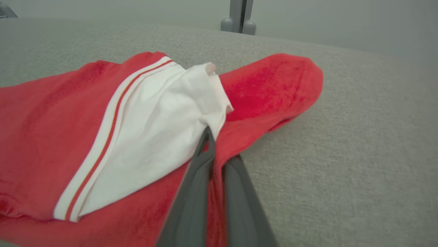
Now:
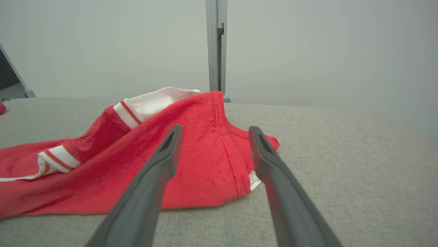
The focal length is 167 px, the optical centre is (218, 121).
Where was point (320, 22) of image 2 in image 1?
out of view
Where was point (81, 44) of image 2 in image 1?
out of view
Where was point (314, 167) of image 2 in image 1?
[397, 173]
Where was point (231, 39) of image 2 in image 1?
out of view
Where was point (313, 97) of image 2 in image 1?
[368, 35]
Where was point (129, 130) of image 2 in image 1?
moved
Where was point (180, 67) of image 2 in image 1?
out of view
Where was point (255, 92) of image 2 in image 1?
[290, 18]
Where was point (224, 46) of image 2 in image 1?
out of view
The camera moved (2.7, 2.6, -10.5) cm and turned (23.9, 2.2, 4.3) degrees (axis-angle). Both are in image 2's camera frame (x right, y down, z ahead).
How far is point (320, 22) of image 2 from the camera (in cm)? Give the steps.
Same point in image 1: out of view, so can't triangulate
Depth by eye ≈ 50.2 cm
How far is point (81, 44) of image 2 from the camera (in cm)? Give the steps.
Same point in image 1: out of view, so can't triangulate
Depth by eye ≈ 65.4 cm
